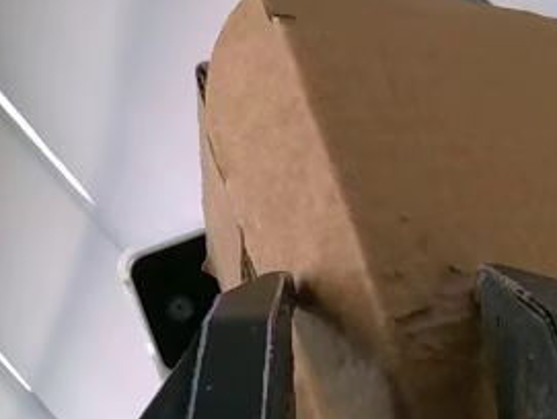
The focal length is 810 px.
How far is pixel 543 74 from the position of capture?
141 millimetres

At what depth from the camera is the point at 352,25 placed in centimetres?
11.4

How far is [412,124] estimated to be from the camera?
11.1 cm

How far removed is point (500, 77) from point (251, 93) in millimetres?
42

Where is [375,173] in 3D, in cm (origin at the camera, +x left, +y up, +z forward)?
(-1.2, 0.5, 10.3)

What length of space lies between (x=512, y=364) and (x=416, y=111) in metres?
0.042

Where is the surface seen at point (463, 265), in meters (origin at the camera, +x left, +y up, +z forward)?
(-0.024, -0.007, 0.103)

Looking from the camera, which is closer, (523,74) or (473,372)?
(473,372)

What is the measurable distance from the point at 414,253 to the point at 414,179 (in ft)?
0.038

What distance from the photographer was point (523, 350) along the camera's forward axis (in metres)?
0.080

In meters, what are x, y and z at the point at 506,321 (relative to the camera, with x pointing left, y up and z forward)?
(-0.025, -0.012, 0.086)

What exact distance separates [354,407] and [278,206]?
0.097ft

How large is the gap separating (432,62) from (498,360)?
0.162ft

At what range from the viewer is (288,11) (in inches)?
4.29

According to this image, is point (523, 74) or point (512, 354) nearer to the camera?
point (512, 354)

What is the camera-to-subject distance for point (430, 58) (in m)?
0.120

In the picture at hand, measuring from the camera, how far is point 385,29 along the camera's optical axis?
0.117 meters

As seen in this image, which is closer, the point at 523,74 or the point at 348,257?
the point at 348,257

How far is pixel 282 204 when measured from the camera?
109 mm

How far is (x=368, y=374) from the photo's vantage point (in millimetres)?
93
